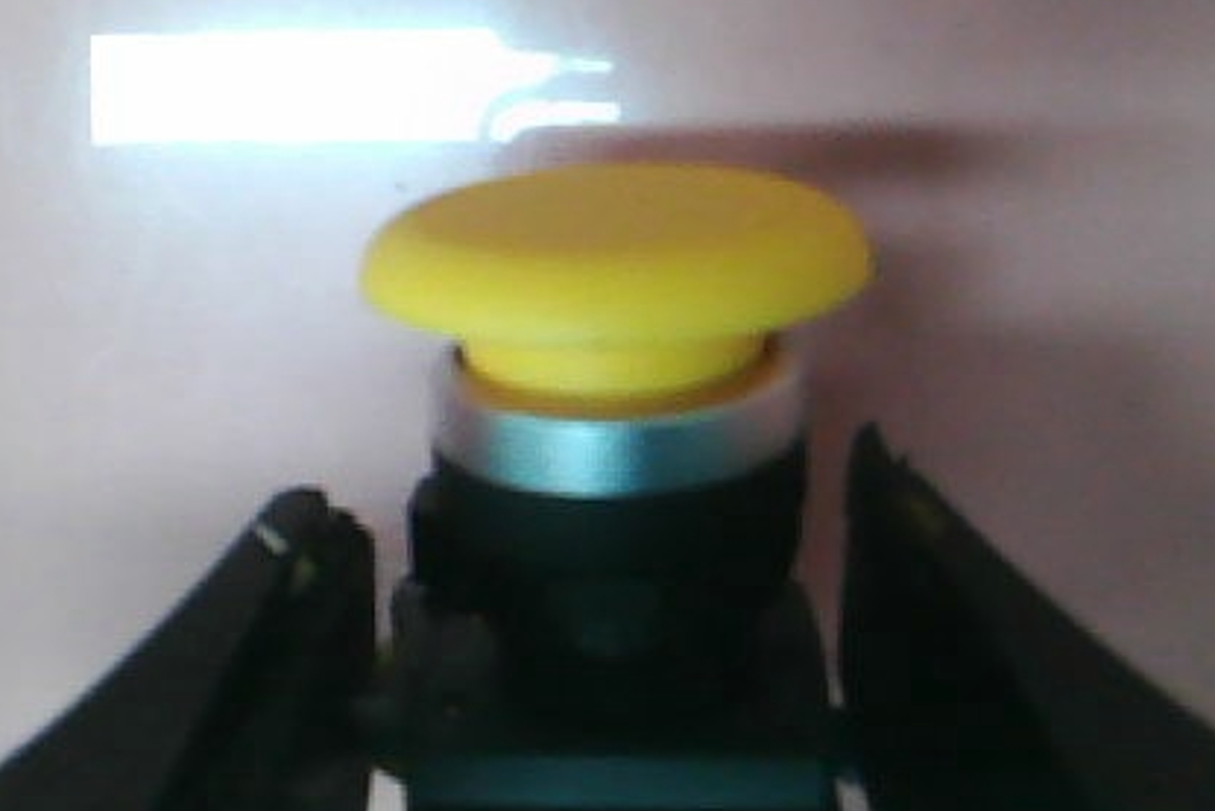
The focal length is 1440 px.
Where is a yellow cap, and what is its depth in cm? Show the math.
Position in the image: (645, 279)
Edge pixels: (364, 282), (865, 282)
Span in the image = 865 - 364 = 501 px
True span ≈ 3.8 cm
Depth = focal length × true span / span in the image = 1440 × 3.8 / 501 = 10.9 cm
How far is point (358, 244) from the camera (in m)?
0.15
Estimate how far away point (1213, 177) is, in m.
0.15
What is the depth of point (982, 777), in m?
0.07
